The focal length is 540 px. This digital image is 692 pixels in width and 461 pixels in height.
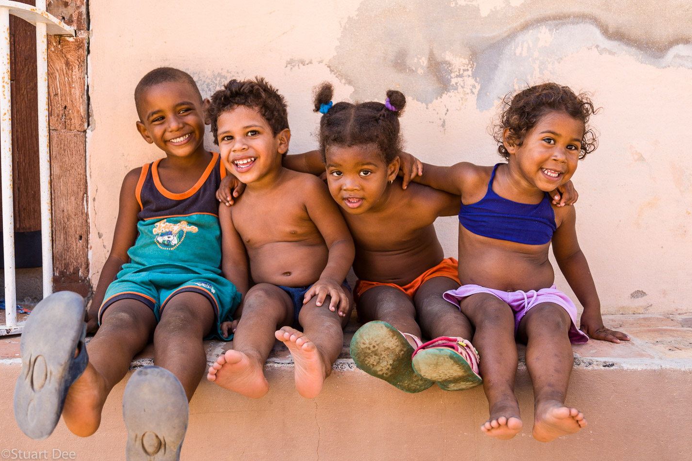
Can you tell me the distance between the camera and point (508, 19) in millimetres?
2856

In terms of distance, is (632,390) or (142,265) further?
(142,265)

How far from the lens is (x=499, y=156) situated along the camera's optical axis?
2.96 meters

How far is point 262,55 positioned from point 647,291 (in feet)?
8.17

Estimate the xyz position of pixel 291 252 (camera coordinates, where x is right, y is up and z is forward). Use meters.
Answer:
(-0.25, -0.10, 2.50)

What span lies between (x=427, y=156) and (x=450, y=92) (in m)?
0.37

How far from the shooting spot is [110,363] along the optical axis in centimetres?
179

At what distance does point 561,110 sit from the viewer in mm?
2178

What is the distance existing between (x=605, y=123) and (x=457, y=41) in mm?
918

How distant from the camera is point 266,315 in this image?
2.12 metres

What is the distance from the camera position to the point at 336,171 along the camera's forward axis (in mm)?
2284

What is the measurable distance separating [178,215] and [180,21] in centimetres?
109

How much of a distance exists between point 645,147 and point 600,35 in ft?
2.14

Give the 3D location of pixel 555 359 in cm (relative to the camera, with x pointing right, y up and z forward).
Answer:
(72, -45, 185)

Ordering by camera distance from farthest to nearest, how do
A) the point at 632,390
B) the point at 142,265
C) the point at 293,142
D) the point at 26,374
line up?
1. the point at 293,142
2. the point at 142,265
3. the point at 632,390
4. the point at 26,374

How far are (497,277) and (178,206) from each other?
1545 mm

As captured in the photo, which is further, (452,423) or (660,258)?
(660,258)

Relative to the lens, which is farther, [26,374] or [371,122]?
[371,122]

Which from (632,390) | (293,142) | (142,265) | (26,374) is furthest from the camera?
(293,142)

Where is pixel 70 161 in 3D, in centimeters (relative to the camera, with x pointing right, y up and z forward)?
(-147, 37, 287)

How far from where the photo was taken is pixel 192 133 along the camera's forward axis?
8.71ft

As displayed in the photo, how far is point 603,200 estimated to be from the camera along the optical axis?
116 inches

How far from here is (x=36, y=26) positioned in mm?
2502
